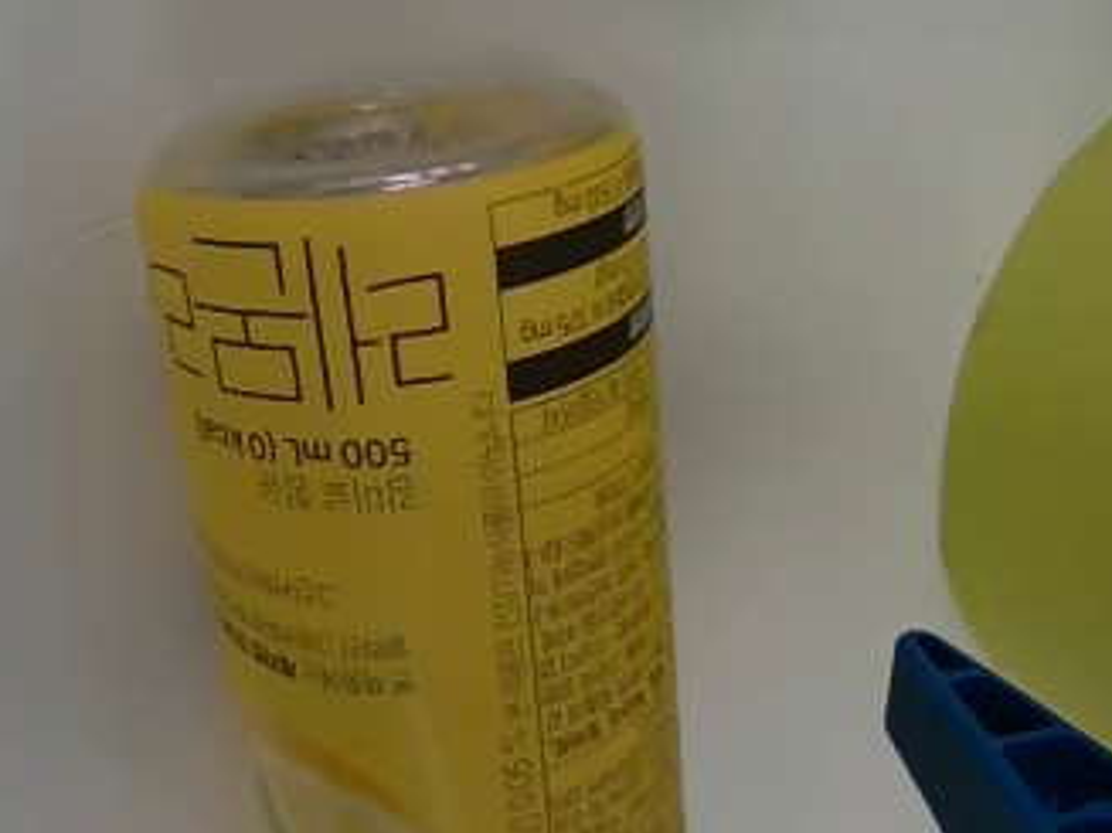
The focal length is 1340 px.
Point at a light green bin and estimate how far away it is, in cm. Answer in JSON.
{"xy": [1106, 399], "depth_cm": 24.3}
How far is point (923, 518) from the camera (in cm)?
28.1
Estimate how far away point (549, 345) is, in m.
0.149
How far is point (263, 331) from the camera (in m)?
0.147
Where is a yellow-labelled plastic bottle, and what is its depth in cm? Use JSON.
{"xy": [426, 637], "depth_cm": 15.6}
